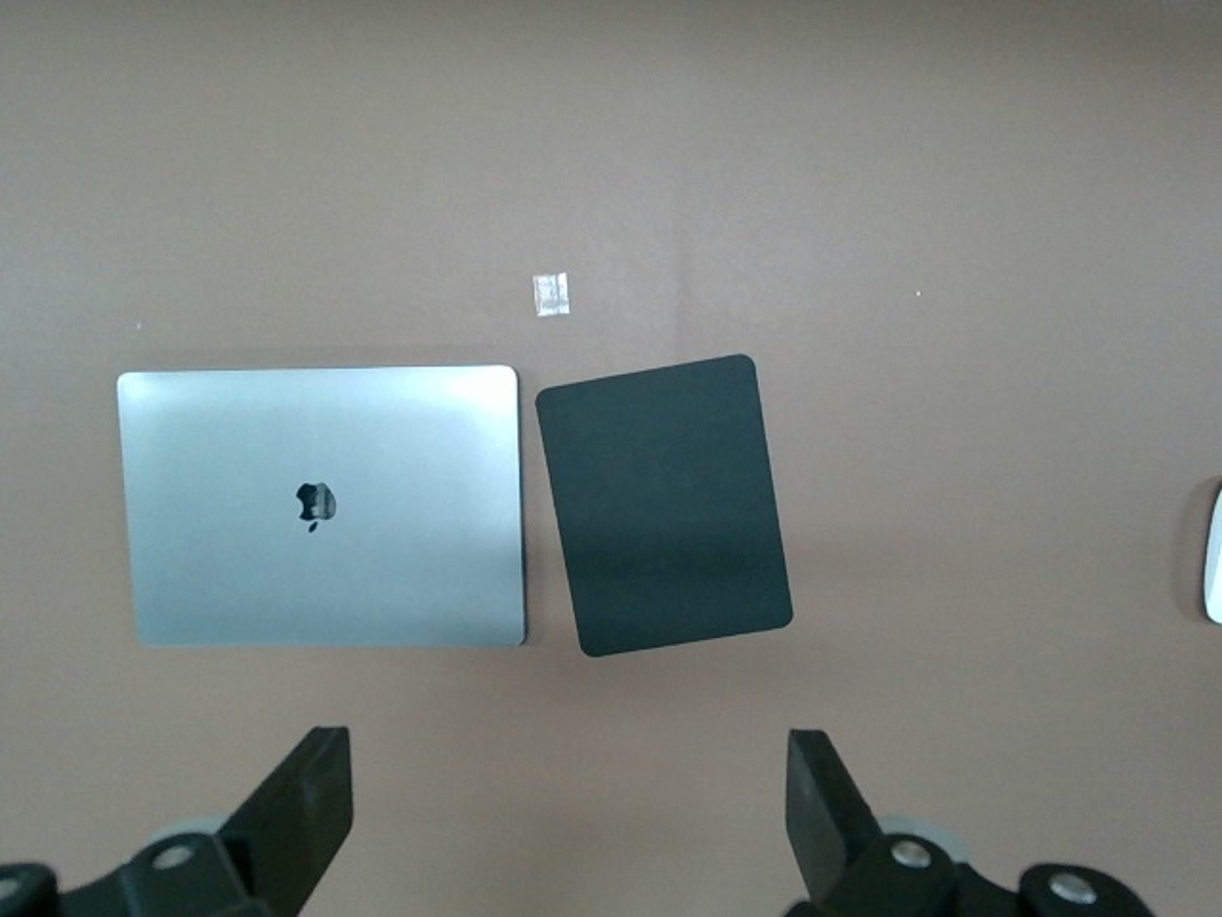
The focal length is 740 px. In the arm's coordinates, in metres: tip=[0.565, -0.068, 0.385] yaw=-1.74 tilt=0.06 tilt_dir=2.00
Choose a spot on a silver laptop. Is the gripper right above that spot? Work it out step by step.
Silver laptop: pixel (329, 507)
Going straight down, the gripper lands at: (631, 484)
Gap right in the picture ≈ -0.225 m
Gap up in the picture ≈ -0.011 m
Picture right, in the arm's axes = (cos(yaw), sin(yaw)) = (cos(-1.74), sin(-1.74)) = (-0.168, -0.986)
Picture up, in the arm's axes = (-sin(yaw), cos(yaw)) = (0.986, -0.168)
Move = gap right × picture right + gap up × picture up = -0.225 × (-0.168, -0.986) + (-0.011) × (0.986, -0.168) = (0.027, 0.224) m
Target = tip + move = (0.565, -0.068) + (0.027, 0.224) = (0.592, 0.156) m
Distance to move = √(0.027² + 0.224²) = 0.226 m
Lined up (within 0.02 m)? 0.226 ≥ 0.02, so no
